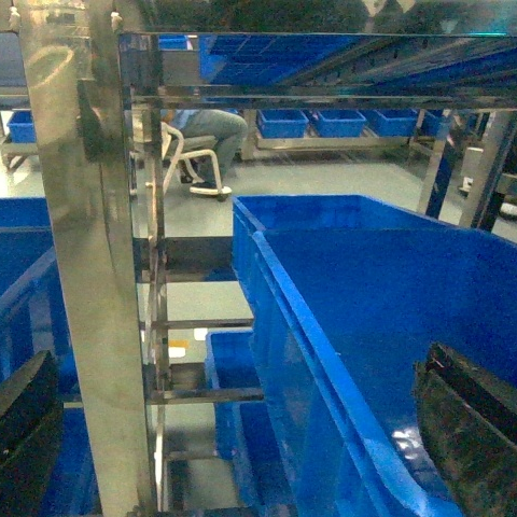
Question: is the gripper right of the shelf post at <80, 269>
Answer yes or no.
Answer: Yes

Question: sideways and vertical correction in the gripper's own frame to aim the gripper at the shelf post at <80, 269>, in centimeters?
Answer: Shift 6.8cm to the left and 4.0cm down.

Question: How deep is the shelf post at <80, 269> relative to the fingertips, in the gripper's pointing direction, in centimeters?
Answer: 11.2cm from the fingertips.

